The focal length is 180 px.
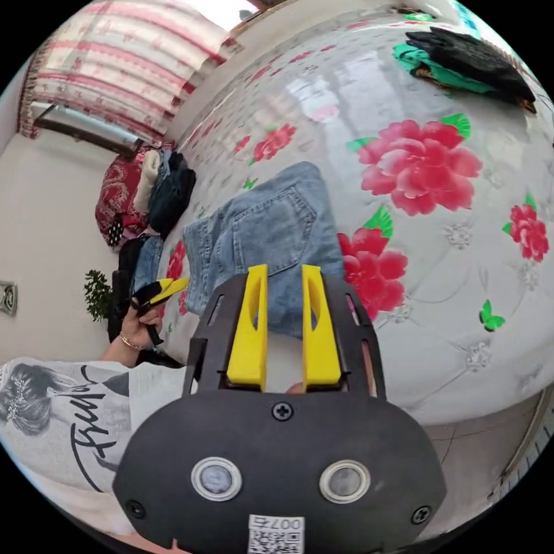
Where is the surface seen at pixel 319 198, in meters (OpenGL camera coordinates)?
(0.072, 0.131, -0.282)

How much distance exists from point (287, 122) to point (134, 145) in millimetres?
2100

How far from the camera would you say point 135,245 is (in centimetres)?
91.0

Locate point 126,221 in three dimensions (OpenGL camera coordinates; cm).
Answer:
(-147.2, 53.3, -136.2)

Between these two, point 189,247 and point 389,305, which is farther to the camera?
point 189,247

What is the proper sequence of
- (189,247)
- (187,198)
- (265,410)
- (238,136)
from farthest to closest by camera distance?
(187,198) > (238,136) > (189,247) > (265,410)

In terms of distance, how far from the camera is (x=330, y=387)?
60 millimetres

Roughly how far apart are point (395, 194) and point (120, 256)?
4.548ft

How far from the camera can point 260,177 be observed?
1.457ft

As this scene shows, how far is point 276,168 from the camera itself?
1.359ft

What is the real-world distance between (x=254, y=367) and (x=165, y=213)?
97.4cm

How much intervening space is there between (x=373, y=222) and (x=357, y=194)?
0.201 ft

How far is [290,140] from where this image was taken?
0.41m

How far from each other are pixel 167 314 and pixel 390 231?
0.78 meters

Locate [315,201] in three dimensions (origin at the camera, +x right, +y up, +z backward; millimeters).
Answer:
(63, 125, -280)

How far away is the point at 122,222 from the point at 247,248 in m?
1.86

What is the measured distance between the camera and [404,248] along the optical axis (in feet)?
0.69

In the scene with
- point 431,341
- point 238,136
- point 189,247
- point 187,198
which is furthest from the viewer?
point 187,198

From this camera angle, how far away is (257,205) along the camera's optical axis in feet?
1.06

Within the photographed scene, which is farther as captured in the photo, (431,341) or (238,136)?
(238,136)

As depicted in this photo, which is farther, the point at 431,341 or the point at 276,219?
the point at 276,219

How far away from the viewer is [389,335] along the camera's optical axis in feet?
0.66

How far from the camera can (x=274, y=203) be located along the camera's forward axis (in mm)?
309
